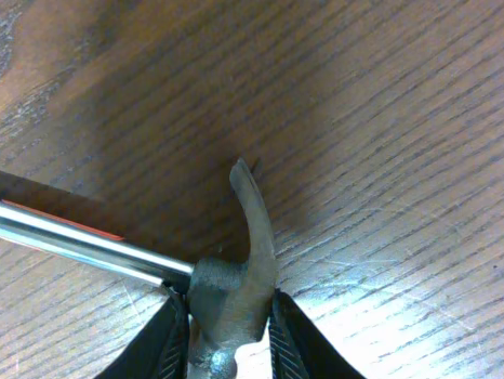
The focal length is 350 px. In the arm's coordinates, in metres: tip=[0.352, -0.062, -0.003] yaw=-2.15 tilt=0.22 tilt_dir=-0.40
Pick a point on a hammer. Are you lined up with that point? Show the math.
Hammer: at (202, 355)
Going straight down, the gripper lands at: (226, 322)
Error right in the image ≈ -0.006 m
Error up in the image ≈ -0.007 m
Image right, in the arm's axes = (cos(yaw), sin(yaw)) = (cos(-2.15), sin(-2.15)) = (-0.547, -0.837)
Image up, in the arm's axes = (-sin(yaw), cos(yaw)) = (0.837, -0.547)
Move = error right × image right + error up × image up = -0.006 × (-0.547, -0.837) + (-0.007) × (0.837, -0.547) = (-0.003, 0.009) m
Target = tip + move = (0.352, -0.062) + (-0.003, 0.009) = (0.349, -0.053) m
Distance to move = √((-0.003)² + 0.009²) = 0.009 m
Lined up (within 0.02 m)? 0.009 < 0.02, so yes
